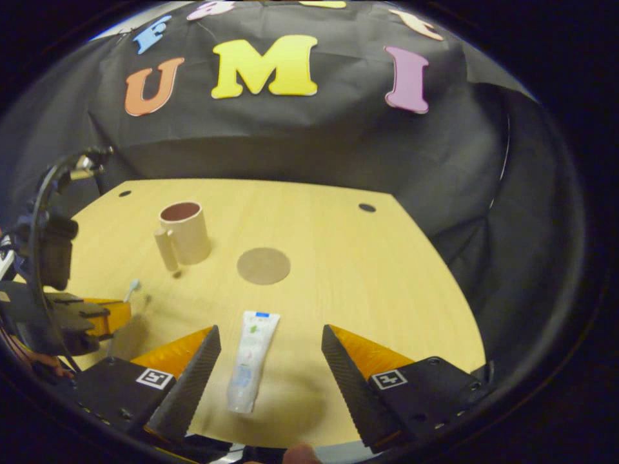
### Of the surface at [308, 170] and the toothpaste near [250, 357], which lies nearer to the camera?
the toothpaste near [250, 357]

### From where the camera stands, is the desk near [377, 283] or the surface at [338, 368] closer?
the surface at [338, 368]

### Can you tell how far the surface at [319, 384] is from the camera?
18.1 cm

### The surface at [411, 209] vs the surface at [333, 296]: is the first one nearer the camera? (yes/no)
no

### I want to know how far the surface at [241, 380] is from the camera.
16.1 cm

